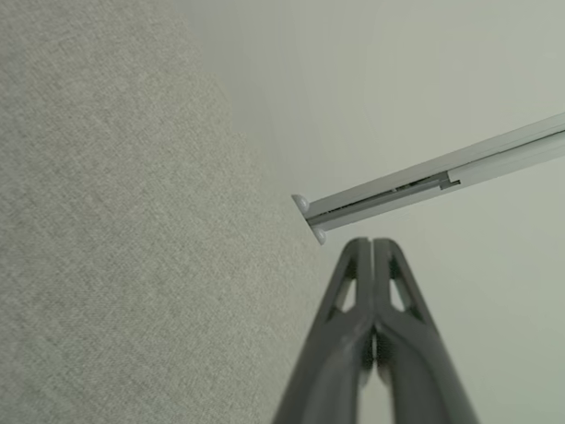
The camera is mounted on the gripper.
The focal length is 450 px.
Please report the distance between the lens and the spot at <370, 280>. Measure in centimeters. 8.8 cm
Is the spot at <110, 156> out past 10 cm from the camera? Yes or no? yes
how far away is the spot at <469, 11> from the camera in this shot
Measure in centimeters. 56.5 cm
